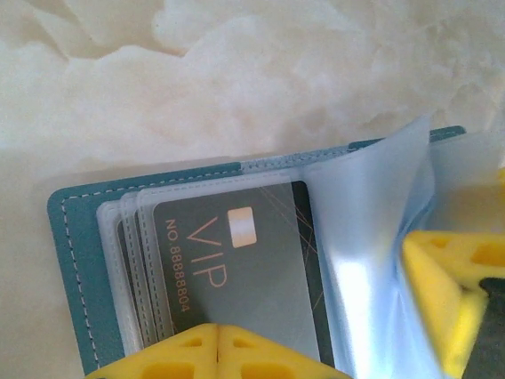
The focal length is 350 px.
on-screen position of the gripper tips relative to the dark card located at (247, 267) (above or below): below
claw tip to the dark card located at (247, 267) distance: 2.4 cm
